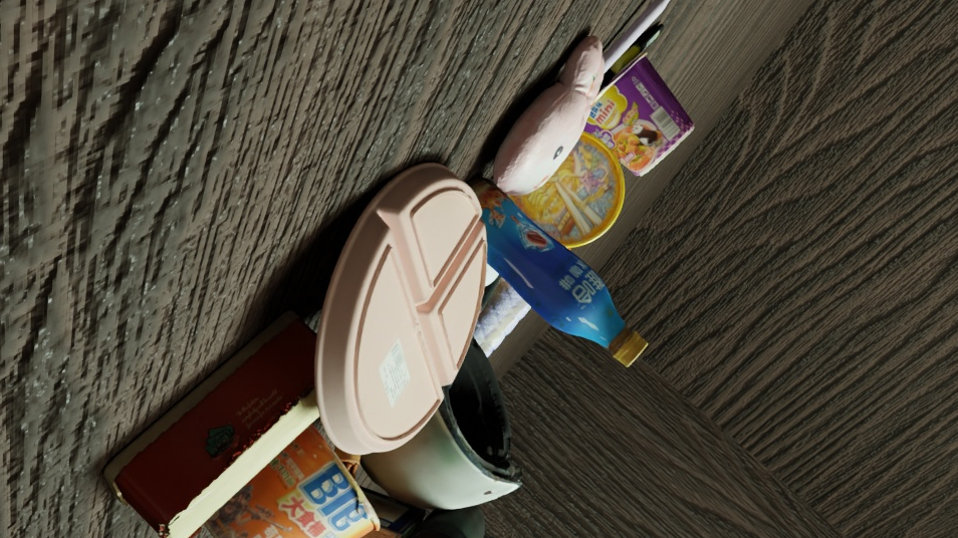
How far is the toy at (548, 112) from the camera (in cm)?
82.9
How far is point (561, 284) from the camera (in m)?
0.814
